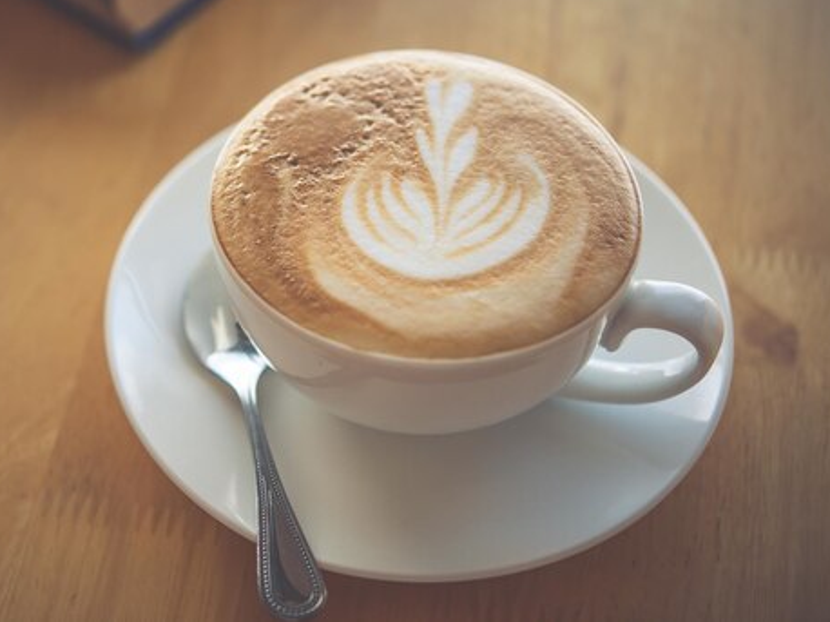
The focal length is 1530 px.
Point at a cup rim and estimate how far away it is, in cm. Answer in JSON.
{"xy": [423, 358], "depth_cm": 34.3}
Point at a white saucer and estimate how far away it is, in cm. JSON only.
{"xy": [388, 472], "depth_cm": 38.2}
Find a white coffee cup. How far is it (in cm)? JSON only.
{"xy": [488, 372], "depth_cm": 34.5}
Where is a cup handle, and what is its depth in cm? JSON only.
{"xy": [653, 374], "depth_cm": 38.0}
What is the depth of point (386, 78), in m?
0.395
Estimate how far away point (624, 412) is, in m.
0.387
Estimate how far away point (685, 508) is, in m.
0.392
